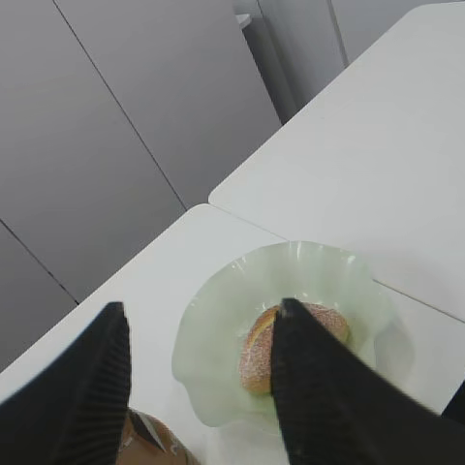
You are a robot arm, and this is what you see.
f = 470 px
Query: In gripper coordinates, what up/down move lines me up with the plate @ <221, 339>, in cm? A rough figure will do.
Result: 27 down
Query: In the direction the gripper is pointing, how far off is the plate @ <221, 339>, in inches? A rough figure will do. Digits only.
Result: 13
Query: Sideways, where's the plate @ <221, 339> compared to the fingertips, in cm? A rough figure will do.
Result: 3 to the right
